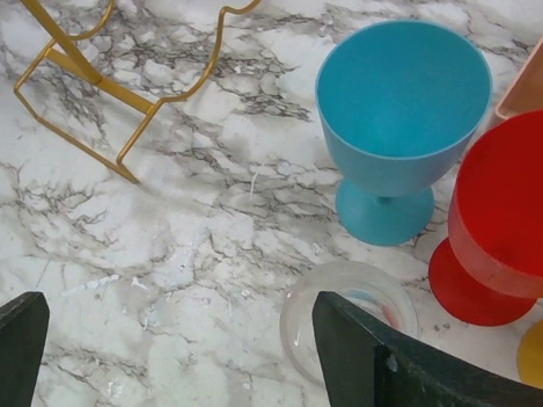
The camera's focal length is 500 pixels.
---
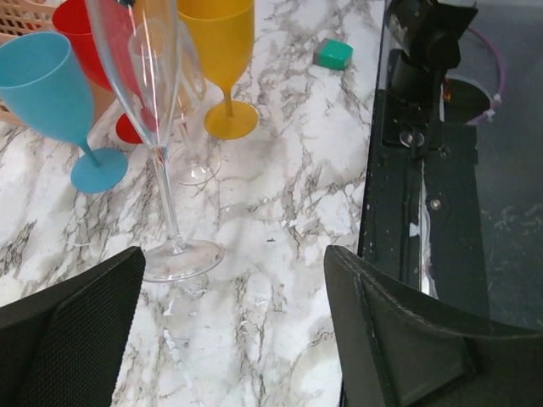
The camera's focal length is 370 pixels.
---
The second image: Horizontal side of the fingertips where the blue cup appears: left
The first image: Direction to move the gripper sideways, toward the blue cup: right.
